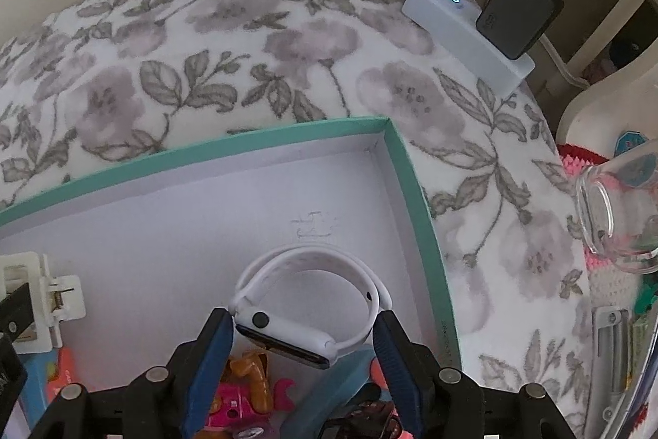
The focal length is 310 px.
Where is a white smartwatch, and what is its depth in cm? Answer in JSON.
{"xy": [303, 343], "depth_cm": 10.2}
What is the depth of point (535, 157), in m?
0.17
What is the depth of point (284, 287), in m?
0.15
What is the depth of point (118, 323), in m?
0.14
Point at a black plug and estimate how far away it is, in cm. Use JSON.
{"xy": [517, 17], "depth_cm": 12.7}
